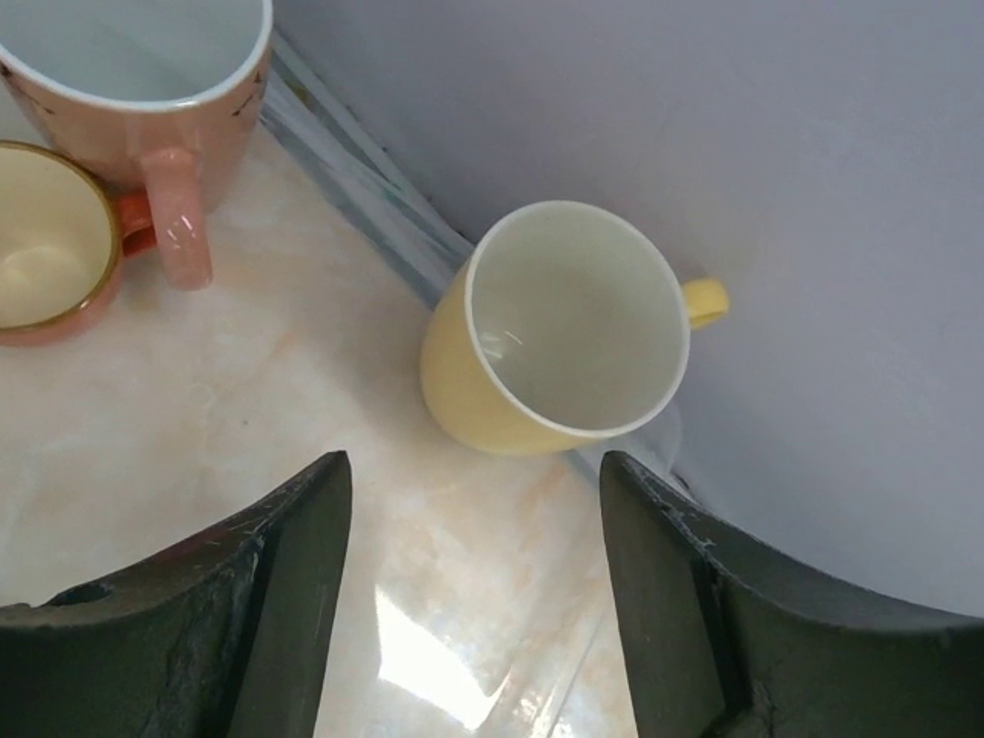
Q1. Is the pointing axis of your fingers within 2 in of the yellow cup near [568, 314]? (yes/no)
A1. no

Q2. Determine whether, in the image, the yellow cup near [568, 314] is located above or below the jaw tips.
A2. In the image, the yellow cup near [568, 314] is above the jaw tips.

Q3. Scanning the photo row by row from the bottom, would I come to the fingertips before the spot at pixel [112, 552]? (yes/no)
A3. No.

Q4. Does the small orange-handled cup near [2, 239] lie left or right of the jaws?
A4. It's left for the small orange-handled cup near [2, 239].

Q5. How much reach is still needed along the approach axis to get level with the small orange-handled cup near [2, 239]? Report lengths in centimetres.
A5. Estimated 11.2 cm.

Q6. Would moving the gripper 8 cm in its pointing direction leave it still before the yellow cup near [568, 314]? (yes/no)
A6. yes

